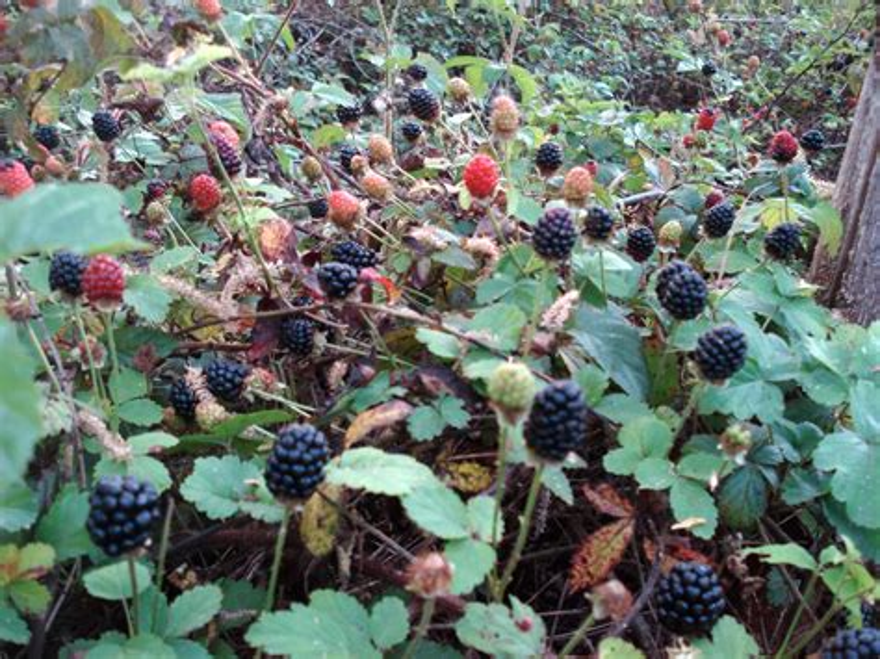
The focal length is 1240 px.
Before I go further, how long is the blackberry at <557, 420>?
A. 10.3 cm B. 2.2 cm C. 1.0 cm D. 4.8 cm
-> B.
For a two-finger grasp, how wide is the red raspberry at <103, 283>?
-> 1.8 cm
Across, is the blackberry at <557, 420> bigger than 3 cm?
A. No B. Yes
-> A.
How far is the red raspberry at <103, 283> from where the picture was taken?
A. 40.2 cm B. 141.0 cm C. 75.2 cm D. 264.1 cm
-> A.
